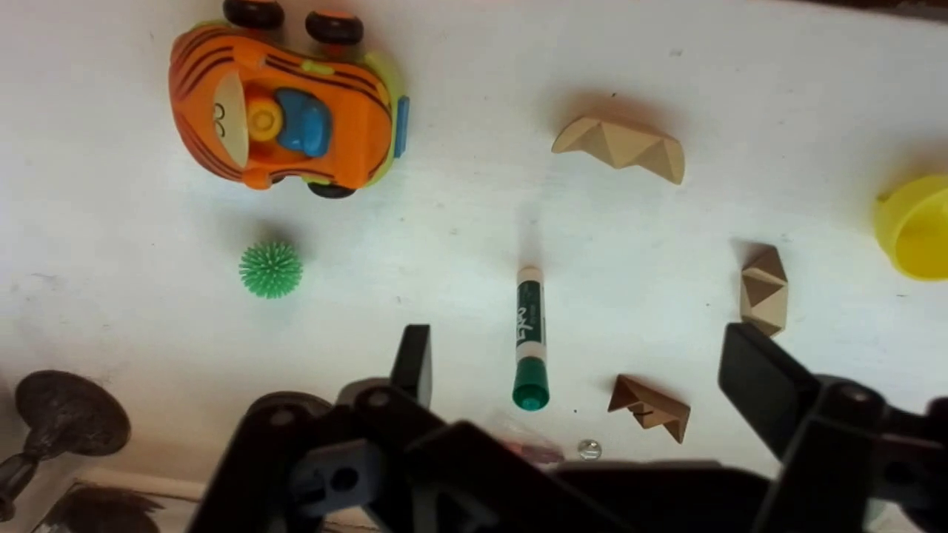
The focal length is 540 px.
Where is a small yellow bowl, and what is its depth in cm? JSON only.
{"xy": [913, 209], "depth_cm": 28.9}
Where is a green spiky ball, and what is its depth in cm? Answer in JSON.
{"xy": [271, 265], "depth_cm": 33.7}
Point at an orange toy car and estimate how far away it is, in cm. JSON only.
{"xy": [284, 113], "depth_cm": 27.6}
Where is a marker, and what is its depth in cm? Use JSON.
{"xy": [531, 391], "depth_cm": 25.8}
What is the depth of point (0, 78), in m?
0.320
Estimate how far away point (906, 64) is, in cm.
28.1
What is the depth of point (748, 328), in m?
0.150
